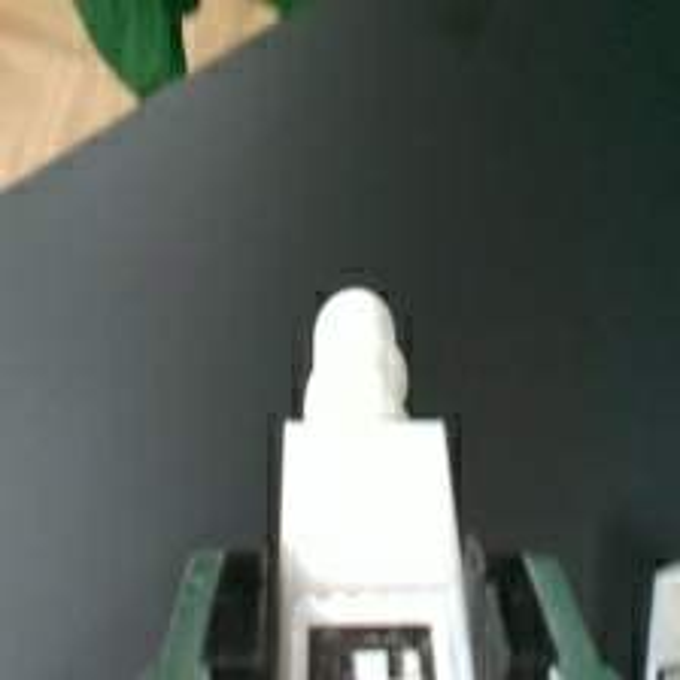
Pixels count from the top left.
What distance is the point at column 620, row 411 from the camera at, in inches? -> 8.2 inches
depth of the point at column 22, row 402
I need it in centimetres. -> 19.3 centimetres
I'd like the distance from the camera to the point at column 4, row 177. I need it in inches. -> 40.5 inches
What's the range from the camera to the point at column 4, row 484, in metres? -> 0.184 metres
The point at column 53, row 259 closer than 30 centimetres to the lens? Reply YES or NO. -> YES
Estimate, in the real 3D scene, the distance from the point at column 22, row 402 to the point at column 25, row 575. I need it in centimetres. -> 4.0 centimetres
